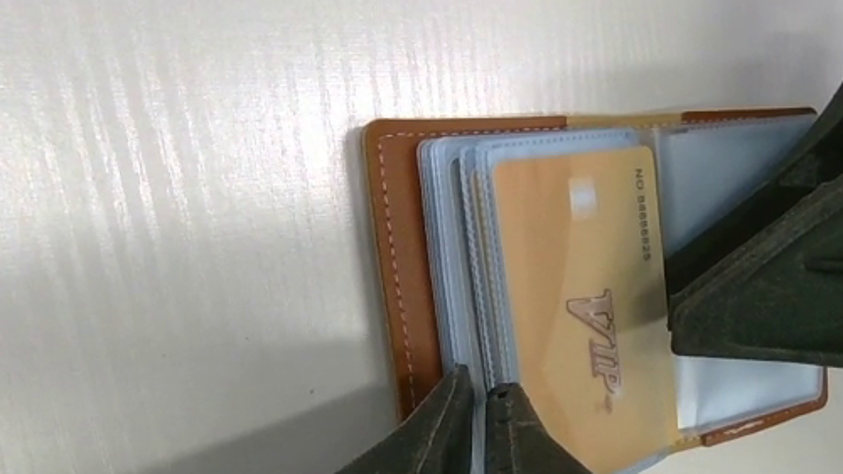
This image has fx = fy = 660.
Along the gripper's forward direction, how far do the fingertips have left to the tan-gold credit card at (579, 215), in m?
0.044
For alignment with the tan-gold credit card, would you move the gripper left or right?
right
